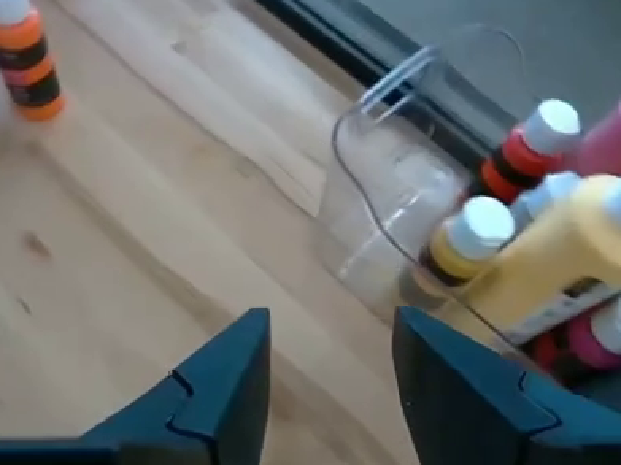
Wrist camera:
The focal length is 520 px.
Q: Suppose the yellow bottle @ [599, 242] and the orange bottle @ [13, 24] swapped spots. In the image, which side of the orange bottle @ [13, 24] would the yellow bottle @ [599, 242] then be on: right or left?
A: Left.
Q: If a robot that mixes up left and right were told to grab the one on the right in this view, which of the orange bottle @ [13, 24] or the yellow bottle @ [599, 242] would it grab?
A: The orange bottle.
